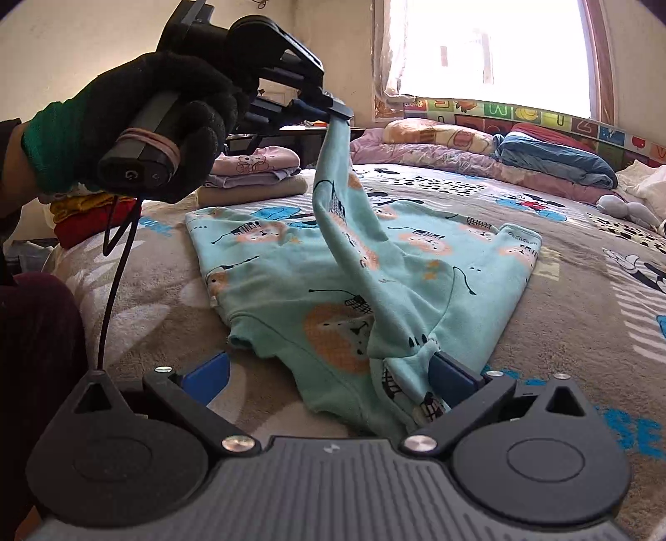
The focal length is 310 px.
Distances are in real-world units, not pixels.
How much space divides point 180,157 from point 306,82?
13.3cm

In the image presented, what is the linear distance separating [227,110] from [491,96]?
6.281 ft

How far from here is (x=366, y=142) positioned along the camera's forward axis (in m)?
1.65

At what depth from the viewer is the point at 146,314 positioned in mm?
245

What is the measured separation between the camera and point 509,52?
126.5 centimetres

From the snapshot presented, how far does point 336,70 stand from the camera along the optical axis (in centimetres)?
199.3

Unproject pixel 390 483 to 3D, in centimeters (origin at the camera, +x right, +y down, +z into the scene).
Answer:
(1.0, 3.5, 4.5)

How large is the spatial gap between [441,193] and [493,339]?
0.61 meters

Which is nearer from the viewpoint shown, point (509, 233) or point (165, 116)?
point (165, 116)

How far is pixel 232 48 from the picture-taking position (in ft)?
0.55

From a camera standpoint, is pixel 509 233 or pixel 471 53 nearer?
pixel 509 233

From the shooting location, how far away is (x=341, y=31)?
5.915ft

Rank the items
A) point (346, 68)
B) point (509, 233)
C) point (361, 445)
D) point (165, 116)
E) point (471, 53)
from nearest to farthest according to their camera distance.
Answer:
point (361, 445) → point (165, 116) → point (509, 233) → point (471, 53) → point (346, 68)

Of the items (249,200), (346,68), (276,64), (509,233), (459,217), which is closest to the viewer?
(276,64)

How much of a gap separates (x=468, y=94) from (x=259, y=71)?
187.7cm

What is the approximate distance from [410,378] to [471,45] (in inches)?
84.47

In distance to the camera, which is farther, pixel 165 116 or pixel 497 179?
pixel 497 179

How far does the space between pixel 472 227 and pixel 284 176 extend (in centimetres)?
40.8

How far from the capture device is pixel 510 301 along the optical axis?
231 millimetres

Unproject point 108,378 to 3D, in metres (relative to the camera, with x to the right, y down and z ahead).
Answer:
(-0.066, 0.029, 0.072)

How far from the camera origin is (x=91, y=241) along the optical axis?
0.45 m

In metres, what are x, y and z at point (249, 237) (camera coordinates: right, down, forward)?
(-0.100, -0.055, 0.380)

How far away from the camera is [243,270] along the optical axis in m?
0.29
